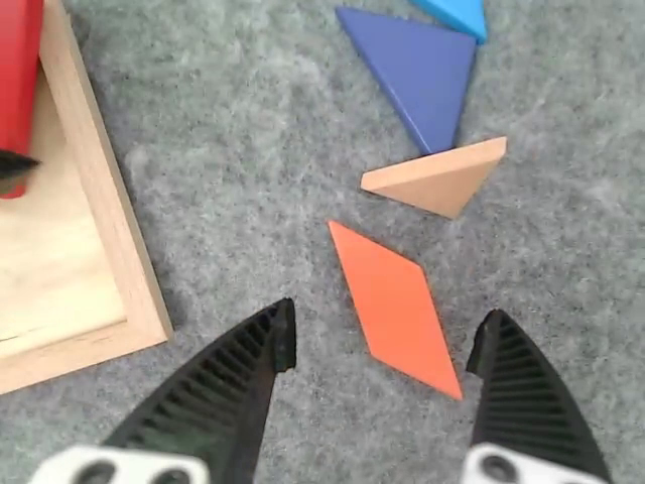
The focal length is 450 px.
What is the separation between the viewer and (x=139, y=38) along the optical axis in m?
0.15

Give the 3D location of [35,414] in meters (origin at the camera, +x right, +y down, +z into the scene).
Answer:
(-0.104, 0.060, 0.158)

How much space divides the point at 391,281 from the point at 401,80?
0.221ft

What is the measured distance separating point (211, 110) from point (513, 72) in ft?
0.35

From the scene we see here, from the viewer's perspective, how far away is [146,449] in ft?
0.25

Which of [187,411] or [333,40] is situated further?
[333,40]

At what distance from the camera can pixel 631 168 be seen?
0.538ft

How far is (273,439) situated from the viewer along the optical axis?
162 millimetres

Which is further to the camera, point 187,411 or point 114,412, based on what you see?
point 114,412

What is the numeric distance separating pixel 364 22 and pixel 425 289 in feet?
0.30

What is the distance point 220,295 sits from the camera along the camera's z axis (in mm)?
159

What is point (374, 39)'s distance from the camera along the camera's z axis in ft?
0.49

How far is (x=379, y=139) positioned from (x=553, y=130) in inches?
2.44

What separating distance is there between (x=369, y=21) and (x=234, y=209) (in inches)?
3.03

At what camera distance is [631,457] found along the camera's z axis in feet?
0.55

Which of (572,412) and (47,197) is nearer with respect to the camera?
(572,412)

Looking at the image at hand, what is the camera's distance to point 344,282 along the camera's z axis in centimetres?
16.1

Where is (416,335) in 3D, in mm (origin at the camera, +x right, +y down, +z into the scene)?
(29, 32, 155)

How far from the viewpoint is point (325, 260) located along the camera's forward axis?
16.0 cm

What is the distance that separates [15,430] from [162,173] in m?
0.10

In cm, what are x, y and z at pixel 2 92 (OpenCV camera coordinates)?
(-10.0, -4.5, 13.7)
